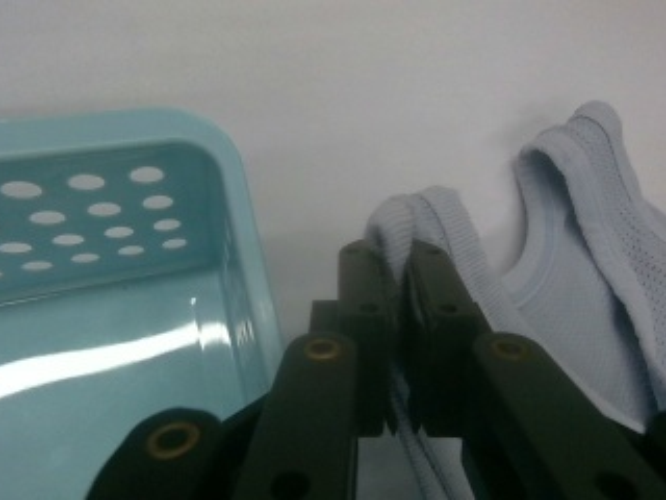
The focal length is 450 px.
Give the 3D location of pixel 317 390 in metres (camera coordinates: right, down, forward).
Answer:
(-0.002, 0.020, 0.063)

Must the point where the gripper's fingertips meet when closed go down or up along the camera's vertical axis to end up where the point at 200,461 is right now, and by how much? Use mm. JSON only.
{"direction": "down", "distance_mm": 18}

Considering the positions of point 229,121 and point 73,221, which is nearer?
point 73,221

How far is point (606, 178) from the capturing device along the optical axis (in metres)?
0.203

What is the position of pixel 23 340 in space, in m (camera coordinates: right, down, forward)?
(-0.111, 0.033, 0.165)

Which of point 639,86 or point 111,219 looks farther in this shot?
point 639,86

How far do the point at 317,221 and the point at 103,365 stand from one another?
0.101 metres

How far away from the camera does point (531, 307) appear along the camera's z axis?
0.640 feet

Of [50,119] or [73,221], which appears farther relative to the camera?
[73,221]

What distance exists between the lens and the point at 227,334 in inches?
6.98

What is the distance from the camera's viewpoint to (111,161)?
11.2 centimetres

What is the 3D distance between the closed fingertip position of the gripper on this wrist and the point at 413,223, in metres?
0.022

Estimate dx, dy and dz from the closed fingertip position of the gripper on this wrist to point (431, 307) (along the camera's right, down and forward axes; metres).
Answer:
(0.005, 0.003, -0.032)

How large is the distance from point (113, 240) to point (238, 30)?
135mm

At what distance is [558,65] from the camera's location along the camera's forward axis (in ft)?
0.861

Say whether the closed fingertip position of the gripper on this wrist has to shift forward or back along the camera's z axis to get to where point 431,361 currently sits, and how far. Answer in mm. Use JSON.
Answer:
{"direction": "back", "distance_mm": 35}

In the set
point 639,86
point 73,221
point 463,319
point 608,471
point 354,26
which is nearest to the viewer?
point 608,471

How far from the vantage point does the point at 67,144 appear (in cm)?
10.5

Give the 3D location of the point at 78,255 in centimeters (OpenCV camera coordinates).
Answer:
(-8.4, 0.2, 15.1)

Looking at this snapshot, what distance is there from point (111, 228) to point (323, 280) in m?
0.087

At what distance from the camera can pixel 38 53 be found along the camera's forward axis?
7.97 inches

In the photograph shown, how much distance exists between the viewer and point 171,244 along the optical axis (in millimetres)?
161

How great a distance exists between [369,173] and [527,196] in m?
0.081

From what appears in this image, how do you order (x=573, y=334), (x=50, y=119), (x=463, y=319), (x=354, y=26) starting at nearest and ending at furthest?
1. (x=463, y=319)
2. (x=50, y=119)
3. (x=573, y=334)
4. (x=354, y=26)

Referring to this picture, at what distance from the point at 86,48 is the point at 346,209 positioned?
139mm

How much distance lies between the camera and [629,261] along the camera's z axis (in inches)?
7.94

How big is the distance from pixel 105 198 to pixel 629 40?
1.051 ft
